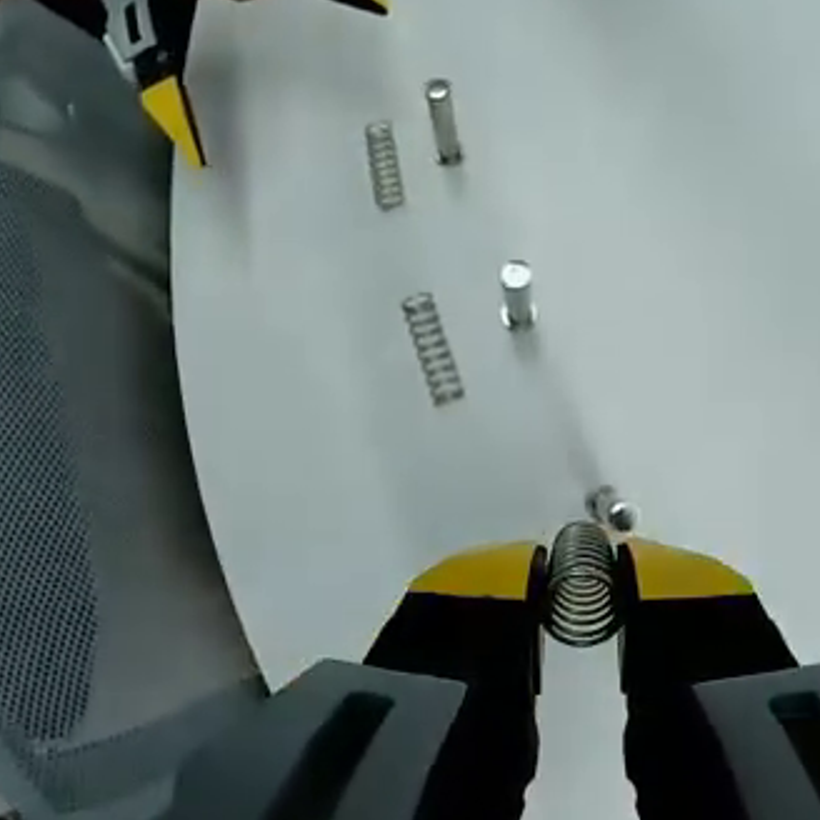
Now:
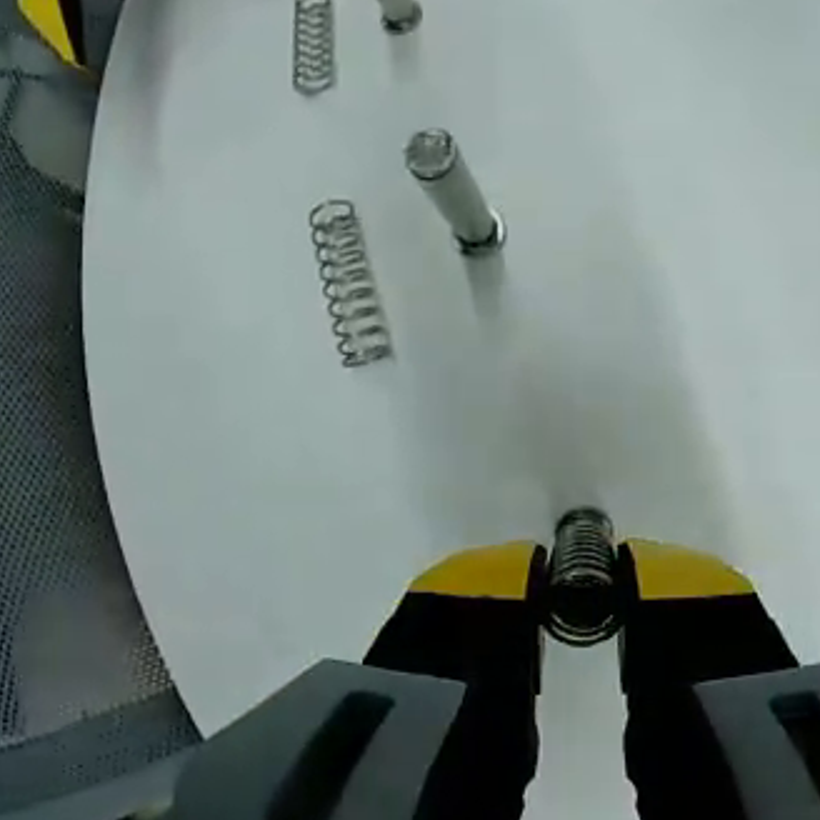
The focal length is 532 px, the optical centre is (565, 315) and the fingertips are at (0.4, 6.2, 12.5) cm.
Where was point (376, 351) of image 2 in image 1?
[454, 394]
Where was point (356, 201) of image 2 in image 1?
[433, 293]
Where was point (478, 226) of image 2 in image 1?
[524, 311]
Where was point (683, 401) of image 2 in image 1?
[672, 445]
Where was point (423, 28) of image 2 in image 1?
[466, 164]
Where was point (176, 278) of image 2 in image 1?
[281, 343]
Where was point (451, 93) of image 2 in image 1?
[494, 216]
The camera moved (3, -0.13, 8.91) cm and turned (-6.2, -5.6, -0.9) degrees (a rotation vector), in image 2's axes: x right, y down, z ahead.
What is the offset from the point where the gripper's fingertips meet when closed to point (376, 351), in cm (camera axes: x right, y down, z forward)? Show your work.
Match in image 1: (454, 394)
Lens distortion: small
Corrected for the turn = (454, 394) rotated by (6.2, 5.6, 0.9) degrees = (507, 334)
Parallax in x = 507 − 376 = 131 px
Pixels from centre = 507 − 565 = -58 px
Depth = (focal length × move right − pixels from centre × move ahead) ÷ parallax = (532 × 3 − (-58) × 8.91) ÷ 131 = (1596 − (-516.78)) ÷ 131 = 2112.78 ÷ 131 = 16.1 cm
Right of the camera ≈ -6.0 cm
Down from the camera ≈ 1.2 cm
Offset = (right, down, depth) − fingertips = (-6.0, 1.2, 16.1) − (0.4, 6.2, 12.5) = (-6.4, -5.0, 3.6) cm
Between the fingers? no
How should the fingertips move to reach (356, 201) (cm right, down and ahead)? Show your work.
Match in image 1: (433, 293)
Lens distortion: too large to triangulate
Depth by eye ≈ 16.5 cm
Right of the camera ≈ -7.0 cm
Down from the camera ≈ -3.8 cm
Offset = (right, down, depth) − fingertips = (-7.0, -3.8, 16.5) − (0.4, 6.2, 12.5) = (-7.4, -10.0, 4.0) cm
Between the fingers? no
